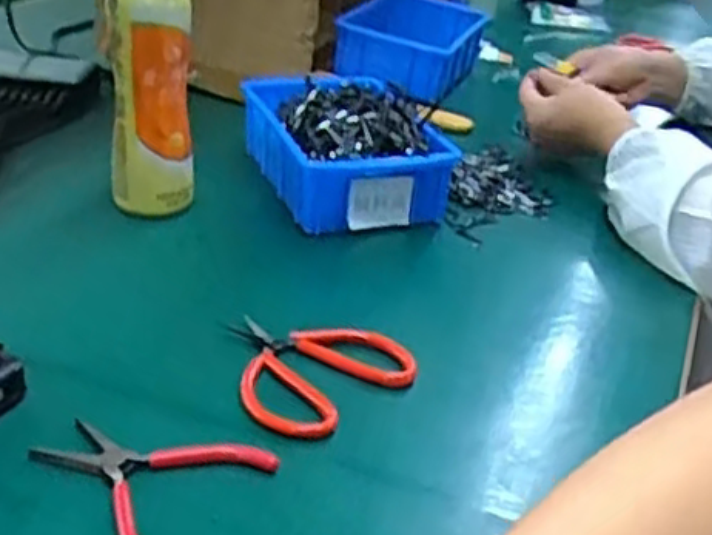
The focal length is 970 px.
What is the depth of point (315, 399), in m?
0.59
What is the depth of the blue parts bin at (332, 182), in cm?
83.1
